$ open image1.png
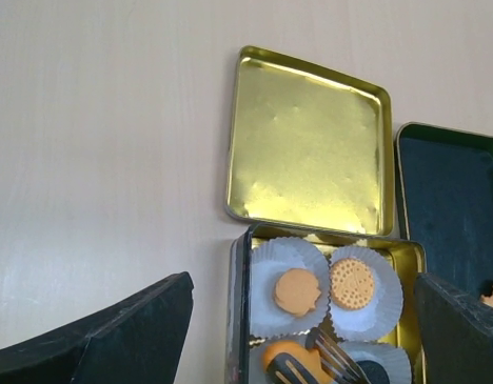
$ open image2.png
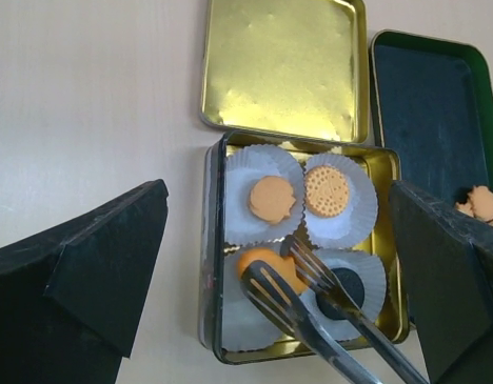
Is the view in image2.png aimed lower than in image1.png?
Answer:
Yes.
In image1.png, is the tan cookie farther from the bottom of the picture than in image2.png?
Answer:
No.
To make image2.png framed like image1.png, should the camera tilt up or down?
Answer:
Up.
